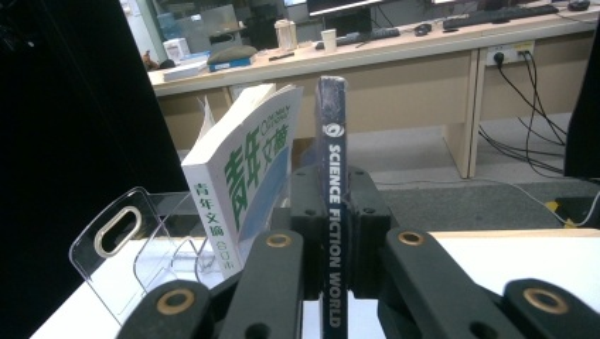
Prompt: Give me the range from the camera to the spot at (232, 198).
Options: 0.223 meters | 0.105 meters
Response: 0.223 meters

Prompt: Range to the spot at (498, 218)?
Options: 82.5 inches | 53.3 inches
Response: 53.3 inches

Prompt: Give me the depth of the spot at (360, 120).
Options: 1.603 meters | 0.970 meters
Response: 1.603 meters

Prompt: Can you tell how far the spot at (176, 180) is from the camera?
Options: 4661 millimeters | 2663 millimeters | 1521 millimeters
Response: 1521 millimeters

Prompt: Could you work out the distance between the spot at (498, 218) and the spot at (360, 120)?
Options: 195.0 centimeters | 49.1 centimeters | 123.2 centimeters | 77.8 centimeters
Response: 77.8 centimeters

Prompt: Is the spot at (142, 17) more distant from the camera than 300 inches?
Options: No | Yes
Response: No

